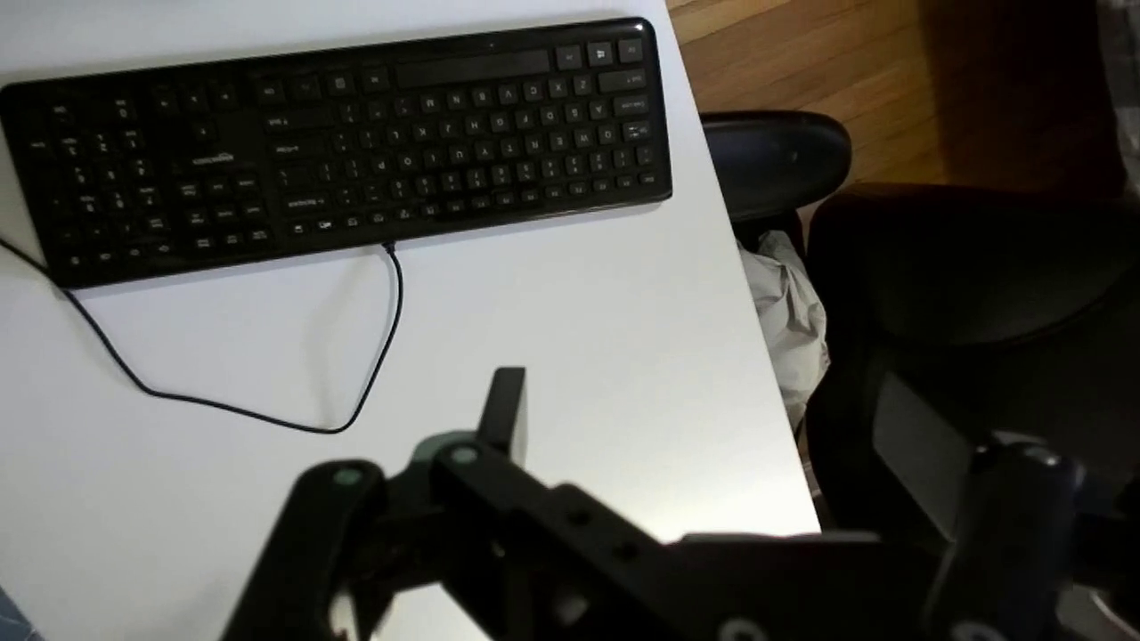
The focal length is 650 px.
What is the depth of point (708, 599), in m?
0.07
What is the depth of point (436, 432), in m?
0.56
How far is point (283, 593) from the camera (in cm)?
8.3
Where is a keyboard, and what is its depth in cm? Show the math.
Location: (207, 166)
Edge pixels: (21, 188), (664, 115)
Apparent size = √((664 - 21)² + (188 - 115)²) = 647 px
Physical size ≈ 45.3 cm
Depth = focal length × physical size / apparent size = 650 × 45.3 / 647 = 45.5 cm
